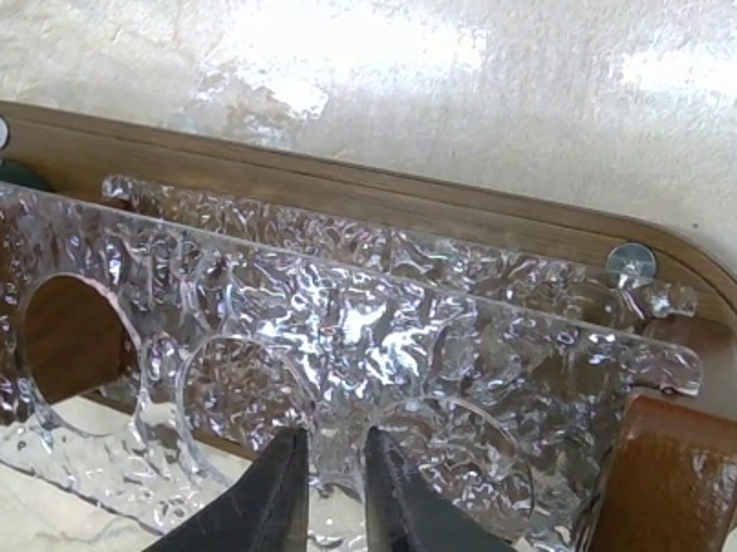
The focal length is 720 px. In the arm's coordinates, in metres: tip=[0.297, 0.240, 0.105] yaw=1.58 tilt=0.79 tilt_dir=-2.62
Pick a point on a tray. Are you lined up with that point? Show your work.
Tray: at (730, 300)
Where the gripper would land if it went straight down: (335, 444)
Gap right in the image ≈ 0.073 m
Gap up in the image ≈ 0.025 m
Image right, in the arm's axes = (cos(yaw), sin(yaw)) = (cos(1.58), sin(1.58)) = (-0.009, 1.000)
Image up, in the arm's axes = (-sin(yaw), cos(yaw)) = (-1.000, -0.009)
Move = gap right × image right + gap up × image up = 0.073 × (-0.009, 1.000) + 0.025 × (-1.000, -0.009) = (-0.026, 0.073) m
Goal = tip + move = (0.297, 0.240) + (-0.026, 0.073) = (0.271, 0.313) m
Distance to move = √((-0.026)² + 0.073²) = 0.077 m
Lined up (within 0.02 m)? 0.077 ≥ 0.02, so no
